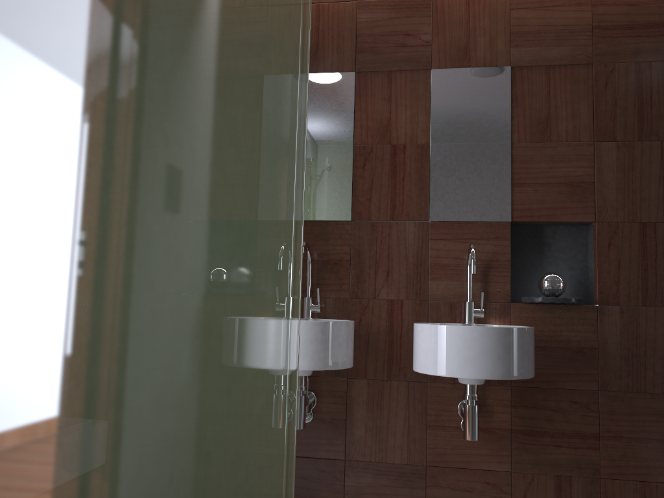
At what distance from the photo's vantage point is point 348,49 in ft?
8.03

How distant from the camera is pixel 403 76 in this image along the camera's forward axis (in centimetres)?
240

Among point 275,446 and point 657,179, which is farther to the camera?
point 657,179

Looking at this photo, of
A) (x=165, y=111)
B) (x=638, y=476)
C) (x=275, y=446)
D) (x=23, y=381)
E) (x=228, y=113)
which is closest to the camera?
(x=23, y=381)

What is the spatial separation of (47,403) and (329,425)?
211 cm

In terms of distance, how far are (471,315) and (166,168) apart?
6.29 ft

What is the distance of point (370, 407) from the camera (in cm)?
227

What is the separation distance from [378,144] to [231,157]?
6.23 feet

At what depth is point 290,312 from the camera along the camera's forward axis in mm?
787

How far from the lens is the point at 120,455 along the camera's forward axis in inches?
13.8

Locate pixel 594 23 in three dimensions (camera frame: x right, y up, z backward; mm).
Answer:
(1050, 900, -2296)

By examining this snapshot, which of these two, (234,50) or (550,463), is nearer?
(234,50)

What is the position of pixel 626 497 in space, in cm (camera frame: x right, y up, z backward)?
(107, -91, -209)

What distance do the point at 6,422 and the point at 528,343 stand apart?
1.84m

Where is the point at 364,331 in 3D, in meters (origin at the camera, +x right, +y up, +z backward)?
(0.13, -0.33, -2.31)

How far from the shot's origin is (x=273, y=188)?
691mm

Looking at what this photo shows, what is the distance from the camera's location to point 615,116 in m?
2.25

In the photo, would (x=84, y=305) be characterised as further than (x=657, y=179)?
No

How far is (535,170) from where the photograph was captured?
2.27 metres

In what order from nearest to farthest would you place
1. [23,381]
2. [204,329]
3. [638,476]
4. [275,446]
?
[23,381], [204,329], [275,446], [638,476]

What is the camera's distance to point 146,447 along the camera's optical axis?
15.0 inches

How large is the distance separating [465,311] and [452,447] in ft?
1.73

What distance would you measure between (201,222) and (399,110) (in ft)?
6.66
